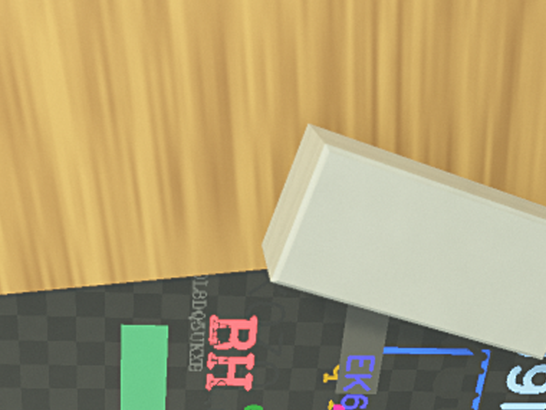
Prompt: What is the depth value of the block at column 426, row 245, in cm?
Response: About 15.7 cm.

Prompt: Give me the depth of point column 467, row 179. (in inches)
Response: About 7.2 in.

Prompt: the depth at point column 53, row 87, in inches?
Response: About 6.3 in.

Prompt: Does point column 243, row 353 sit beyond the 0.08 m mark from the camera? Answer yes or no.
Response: Yes.

